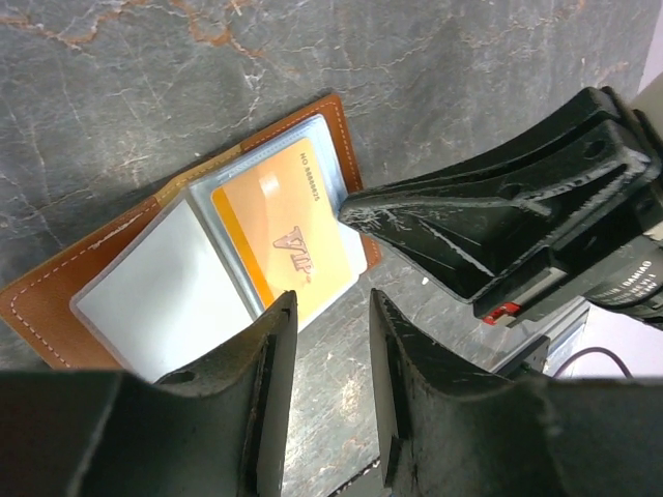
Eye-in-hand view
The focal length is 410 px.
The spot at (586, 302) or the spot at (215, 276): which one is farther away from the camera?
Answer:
spot at (586, 302)
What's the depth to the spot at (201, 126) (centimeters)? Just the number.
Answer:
16.0
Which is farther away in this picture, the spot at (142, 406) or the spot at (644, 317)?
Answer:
spot at (644, 317)
